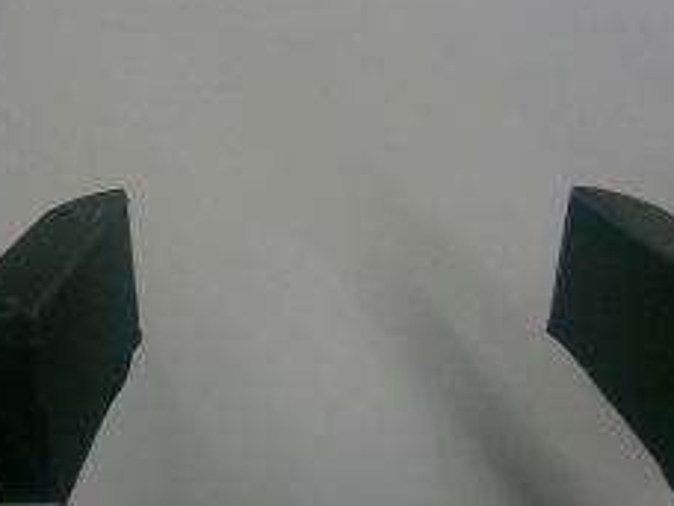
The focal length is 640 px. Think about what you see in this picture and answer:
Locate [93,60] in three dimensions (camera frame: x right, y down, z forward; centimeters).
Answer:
(-9.1, -7.2, 23.4)

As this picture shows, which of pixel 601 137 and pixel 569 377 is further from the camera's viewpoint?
pixel 601 137

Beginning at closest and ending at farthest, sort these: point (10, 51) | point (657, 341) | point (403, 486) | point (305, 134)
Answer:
1. point (657, 341)
2. point (403, 486)
3. point (305, 134)
4. point (10, 51)

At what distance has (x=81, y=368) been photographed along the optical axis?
81mm

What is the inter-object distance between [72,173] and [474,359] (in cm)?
14.3

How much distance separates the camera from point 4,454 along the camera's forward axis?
73 mm

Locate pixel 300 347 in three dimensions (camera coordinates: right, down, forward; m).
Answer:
(-0.010, 0.024, 0.166)

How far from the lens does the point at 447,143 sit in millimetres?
183

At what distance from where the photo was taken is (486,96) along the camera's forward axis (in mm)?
188

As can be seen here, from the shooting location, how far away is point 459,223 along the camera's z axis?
6.75 inches

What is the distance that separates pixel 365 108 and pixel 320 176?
0.026 metres

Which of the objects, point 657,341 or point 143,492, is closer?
point 657,341

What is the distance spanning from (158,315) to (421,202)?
8.0 cm

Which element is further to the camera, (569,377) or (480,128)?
(480,128)

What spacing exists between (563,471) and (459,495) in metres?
0.022

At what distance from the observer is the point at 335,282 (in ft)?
0.563

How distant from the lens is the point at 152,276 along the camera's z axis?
7.30 inches

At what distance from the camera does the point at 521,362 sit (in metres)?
0.152

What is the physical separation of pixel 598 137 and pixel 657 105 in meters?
0.018

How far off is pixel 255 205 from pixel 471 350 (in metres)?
0.075

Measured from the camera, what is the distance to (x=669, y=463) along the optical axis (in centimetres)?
8.4

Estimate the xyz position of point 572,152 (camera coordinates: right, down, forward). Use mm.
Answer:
(62, -27, 174)

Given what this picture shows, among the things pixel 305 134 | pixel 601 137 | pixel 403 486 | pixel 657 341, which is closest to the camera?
pixel 657 341
